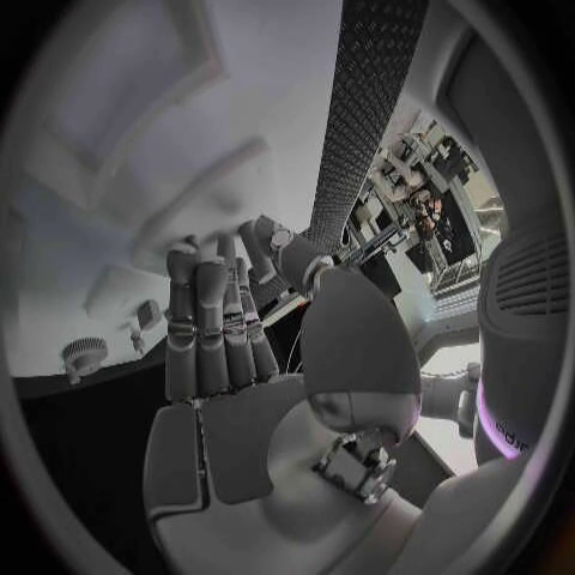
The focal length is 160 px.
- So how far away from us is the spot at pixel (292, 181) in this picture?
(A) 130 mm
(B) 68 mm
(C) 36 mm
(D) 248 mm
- A
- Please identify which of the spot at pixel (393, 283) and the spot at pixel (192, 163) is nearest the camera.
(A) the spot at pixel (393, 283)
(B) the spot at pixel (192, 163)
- B
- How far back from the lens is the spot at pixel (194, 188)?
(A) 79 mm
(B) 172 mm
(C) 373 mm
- A
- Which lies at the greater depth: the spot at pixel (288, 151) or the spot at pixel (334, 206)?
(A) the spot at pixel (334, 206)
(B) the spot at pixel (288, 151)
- A
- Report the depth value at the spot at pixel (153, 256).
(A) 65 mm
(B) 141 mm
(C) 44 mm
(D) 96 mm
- D
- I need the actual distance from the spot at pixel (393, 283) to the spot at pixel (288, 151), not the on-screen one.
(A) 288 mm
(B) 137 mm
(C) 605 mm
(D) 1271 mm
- D
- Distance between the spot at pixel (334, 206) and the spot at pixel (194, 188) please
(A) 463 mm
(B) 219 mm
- B
